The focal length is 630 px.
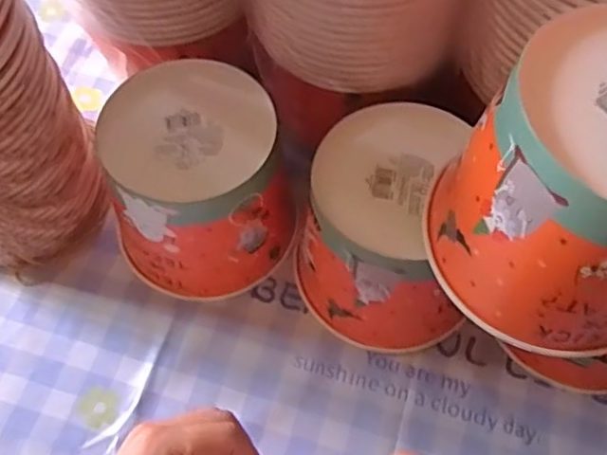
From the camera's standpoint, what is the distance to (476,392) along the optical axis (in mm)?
502

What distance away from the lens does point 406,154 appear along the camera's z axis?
45.5 centimetres

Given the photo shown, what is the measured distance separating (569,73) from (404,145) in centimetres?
15.9

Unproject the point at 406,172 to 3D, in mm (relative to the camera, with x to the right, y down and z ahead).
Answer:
(74, -39, 447)

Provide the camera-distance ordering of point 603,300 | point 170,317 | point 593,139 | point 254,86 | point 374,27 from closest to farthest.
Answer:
point 593,139 < point 603,300 < point 374,27 < point 254,86 < point 170,317

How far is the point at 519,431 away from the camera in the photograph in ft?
1.600

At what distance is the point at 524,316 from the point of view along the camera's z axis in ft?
1.162

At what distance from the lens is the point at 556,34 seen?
31.4 cm

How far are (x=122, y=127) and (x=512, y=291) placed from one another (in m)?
0.297

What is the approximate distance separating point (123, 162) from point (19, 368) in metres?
0.198

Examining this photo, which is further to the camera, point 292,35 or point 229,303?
point 229,303

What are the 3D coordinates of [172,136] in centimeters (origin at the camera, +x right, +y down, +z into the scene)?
(-9.8, -6.8, 46.6)

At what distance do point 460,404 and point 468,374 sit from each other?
2.6 centimetres

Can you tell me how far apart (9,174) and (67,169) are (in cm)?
5.8

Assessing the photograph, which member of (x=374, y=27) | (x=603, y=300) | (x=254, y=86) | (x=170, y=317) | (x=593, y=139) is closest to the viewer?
(x=593, y=139)

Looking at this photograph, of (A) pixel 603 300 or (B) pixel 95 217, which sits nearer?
(A) pixel 603 300

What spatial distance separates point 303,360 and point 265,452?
0.254 feet

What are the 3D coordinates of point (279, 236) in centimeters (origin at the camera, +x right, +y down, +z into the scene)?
(-2.0, 0.8, 52.7)

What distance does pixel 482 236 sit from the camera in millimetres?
341

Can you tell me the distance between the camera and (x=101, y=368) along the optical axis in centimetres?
50.8

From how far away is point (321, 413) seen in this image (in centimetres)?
49.2

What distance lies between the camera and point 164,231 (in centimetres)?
45.4

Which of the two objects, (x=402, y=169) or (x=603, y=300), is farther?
(x=402, y=169)
